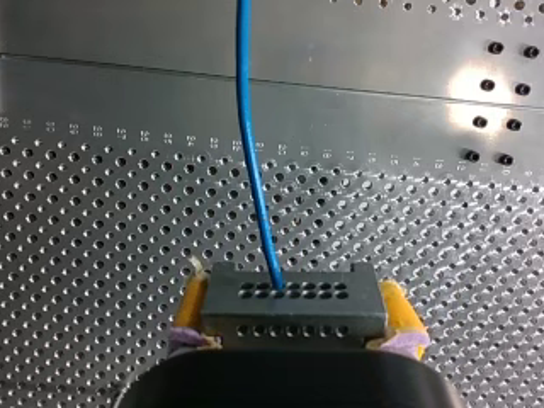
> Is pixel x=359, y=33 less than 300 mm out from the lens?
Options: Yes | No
No
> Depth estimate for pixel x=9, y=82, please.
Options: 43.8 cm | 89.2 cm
43.8 cm
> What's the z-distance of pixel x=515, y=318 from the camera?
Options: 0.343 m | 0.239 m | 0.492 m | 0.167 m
0.492 m
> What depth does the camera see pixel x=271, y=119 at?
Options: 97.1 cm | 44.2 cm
44.2 cm
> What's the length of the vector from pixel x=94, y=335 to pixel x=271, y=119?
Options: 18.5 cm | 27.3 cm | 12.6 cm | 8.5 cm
27.3 cm
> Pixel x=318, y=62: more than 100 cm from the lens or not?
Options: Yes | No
No
